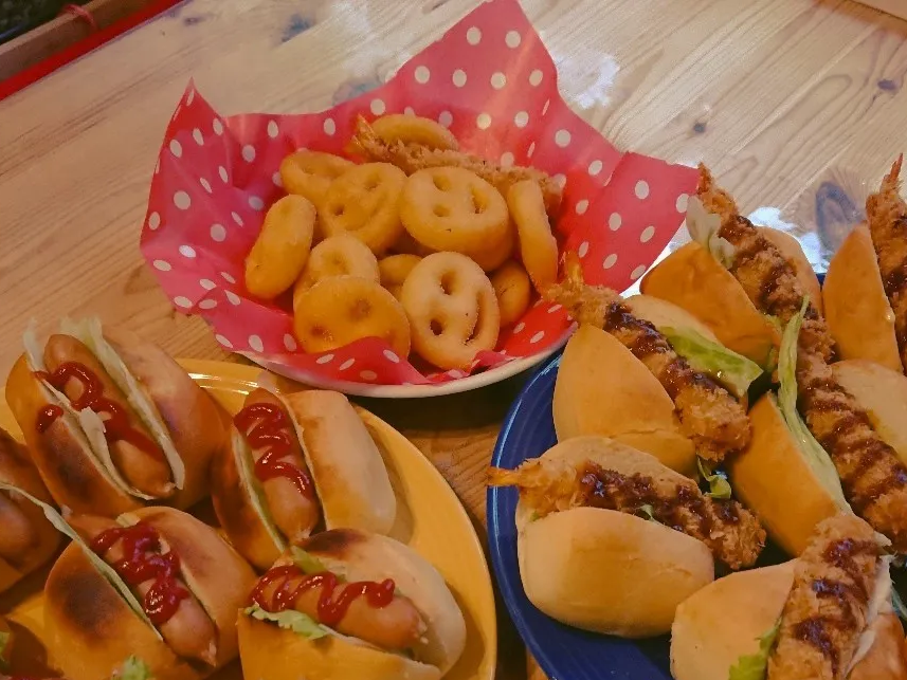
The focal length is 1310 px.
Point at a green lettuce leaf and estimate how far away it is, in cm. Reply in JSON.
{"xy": [794, 414], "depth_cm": 48.1}
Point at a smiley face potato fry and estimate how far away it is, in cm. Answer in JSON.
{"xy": [451, 310], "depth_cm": 56.4}
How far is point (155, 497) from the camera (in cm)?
49.7
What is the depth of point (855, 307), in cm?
51.5
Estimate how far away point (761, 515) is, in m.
0.481
